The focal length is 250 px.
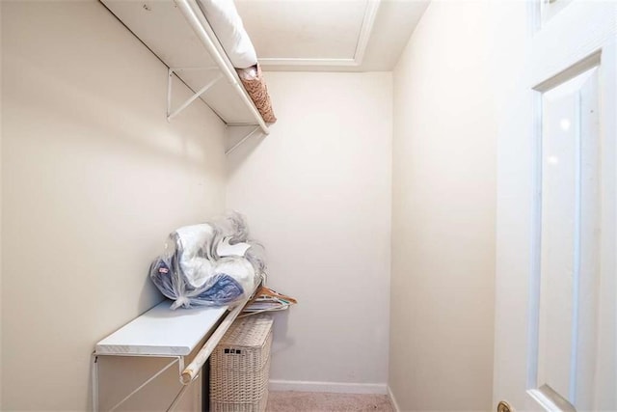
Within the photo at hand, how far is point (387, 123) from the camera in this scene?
1913mm

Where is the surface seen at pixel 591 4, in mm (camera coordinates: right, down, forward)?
(449, -320, 398)

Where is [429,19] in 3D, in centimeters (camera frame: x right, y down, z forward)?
(62, -95, 128)

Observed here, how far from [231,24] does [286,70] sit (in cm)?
111

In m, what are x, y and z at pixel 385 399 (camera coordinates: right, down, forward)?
(0.56, 1.42, 1.83)

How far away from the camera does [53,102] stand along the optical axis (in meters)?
0.65

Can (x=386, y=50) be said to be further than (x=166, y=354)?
Yes

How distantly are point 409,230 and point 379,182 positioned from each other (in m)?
0.50

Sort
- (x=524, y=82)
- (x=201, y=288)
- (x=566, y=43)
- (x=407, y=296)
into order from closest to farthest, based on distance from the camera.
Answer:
1. (x=566, y=43)
2. (x=524, y=82)
3. (x=201, y=288)
4. (x=407, y=296)

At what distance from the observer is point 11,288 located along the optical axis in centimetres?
57

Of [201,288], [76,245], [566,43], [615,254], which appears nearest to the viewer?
[615,254]

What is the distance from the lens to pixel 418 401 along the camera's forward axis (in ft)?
4.40

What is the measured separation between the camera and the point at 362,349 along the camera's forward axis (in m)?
1.91

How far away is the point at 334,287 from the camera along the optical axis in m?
1.92

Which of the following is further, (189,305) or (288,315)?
(288,315)

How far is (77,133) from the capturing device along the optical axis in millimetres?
714

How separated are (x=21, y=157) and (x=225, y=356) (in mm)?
1335

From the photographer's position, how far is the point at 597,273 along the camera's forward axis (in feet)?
1.32

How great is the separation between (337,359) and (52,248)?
6.13 feet

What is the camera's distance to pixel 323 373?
191cm

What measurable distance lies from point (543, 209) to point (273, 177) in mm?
1630

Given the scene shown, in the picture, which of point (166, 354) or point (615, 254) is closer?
point (615, 254)

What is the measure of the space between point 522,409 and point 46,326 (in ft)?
3.73
